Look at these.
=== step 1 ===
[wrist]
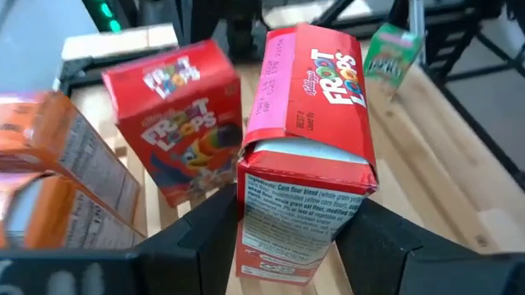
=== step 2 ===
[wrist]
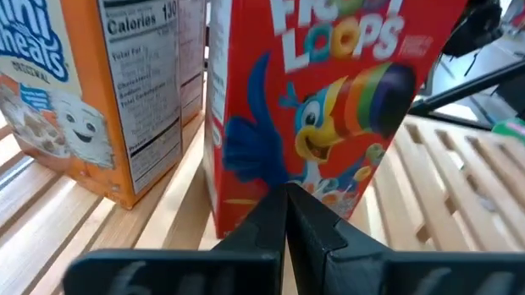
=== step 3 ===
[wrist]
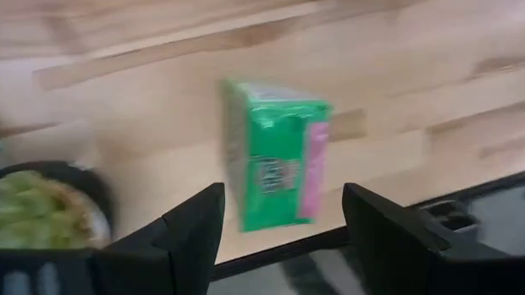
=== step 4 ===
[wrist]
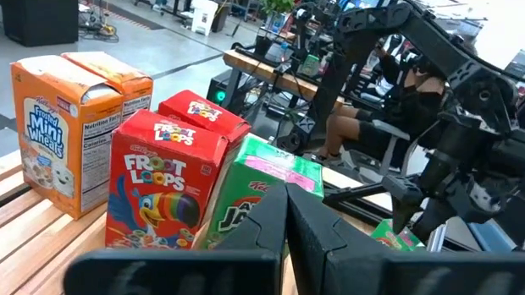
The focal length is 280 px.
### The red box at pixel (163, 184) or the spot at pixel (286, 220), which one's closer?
spot at pixel (286, 220)

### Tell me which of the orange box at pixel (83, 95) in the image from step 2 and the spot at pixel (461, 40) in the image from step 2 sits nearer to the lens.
orange box at pixel (83, 95) in the image from step 2

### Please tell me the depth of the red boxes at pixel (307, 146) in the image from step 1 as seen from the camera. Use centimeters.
8

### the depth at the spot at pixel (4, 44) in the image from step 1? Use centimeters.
202

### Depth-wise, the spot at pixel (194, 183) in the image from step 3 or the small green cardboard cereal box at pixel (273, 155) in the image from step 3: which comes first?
small green cardboard cereal box at pixel (273, 155) in the image from step 3

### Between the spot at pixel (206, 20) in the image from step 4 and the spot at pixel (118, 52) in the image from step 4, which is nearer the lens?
spot at pixel (118, 52) in the image from step 4

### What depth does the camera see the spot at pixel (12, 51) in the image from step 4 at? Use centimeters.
246

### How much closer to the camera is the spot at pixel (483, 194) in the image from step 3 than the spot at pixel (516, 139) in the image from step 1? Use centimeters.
18

